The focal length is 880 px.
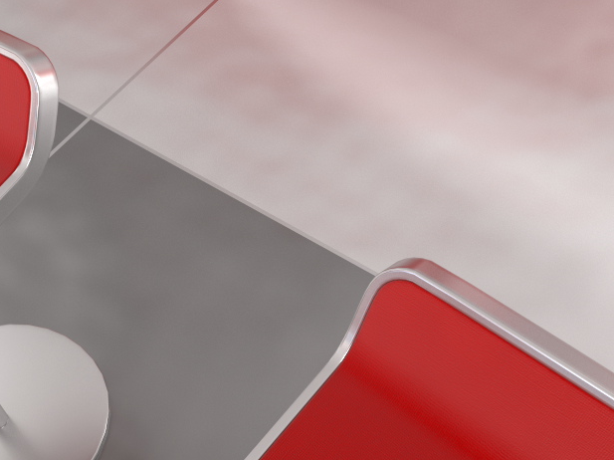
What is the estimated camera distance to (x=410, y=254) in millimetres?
1915

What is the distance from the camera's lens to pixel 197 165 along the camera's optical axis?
206cm

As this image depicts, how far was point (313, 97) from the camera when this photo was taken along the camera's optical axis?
2.18 meters

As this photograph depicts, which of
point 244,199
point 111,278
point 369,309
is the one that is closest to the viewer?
point 369,309

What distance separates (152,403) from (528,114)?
113 centimetres

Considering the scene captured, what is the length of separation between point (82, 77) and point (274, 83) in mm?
483

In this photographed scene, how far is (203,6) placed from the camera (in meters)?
2.37

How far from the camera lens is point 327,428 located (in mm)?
904

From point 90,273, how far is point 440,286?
1180 mm

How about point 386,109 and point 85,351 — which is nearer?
point 85,351

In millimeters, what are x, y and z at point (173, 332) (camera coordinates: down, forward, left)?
(209, 1805, 274)

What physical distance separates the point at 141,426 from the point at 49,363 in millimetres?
234

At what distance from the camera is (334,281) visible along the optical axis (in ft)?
6.15

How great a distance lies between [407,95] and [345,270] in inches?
21.2

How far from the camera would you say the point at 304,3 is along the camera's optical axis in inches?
93.6

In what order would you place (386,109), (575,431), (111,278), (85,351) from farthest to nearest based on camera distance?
1. (386,109)
2. (111,278)
3. (85,351)
4. (575,431)

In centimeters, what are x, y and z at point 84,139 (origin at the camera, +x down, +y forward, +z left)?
(-21, 210, 53)

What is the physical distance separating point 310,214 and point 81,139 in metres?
0.59

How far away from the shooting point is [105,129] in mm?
2121

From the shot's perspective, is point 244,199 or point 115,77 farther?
point 115,77

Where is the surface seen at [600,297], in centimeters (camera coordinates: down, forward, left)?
(14, 185, -62)

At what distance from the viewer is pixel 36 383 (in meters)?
1.73

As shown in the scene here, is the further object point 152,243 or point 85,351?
point 152,243
